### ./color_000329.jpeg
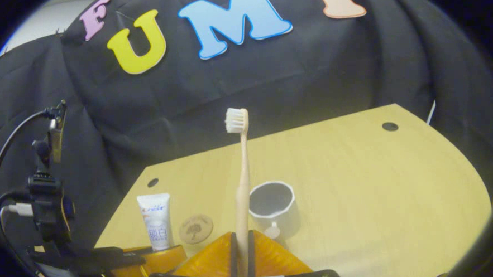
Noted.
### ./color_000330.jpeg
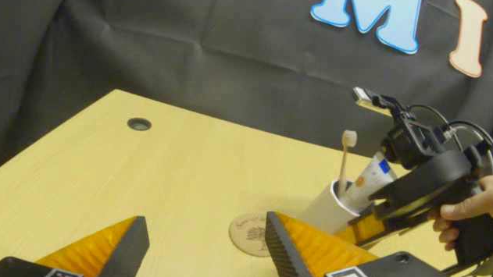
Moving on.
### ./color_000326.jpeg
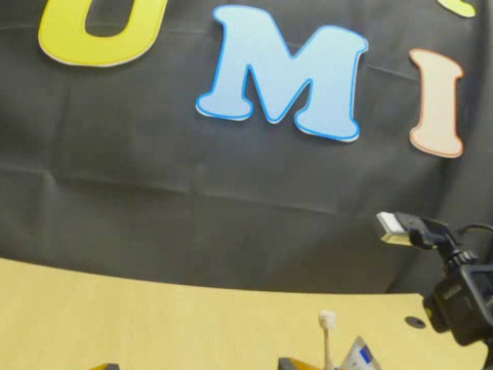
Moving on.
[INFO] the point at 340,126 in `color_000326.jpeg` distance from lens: 790 millimetres
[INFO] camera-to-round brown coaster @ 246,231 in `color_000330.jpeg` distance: 377 millimetres
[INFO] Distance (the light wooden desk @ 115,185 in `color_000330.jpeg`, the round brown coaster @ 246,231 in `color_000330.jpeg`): 229 millimetres
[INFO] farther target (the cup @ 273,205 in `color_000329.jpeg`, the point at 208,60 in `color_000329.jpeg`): the point at 208,60 in `color_000329.jpeg`
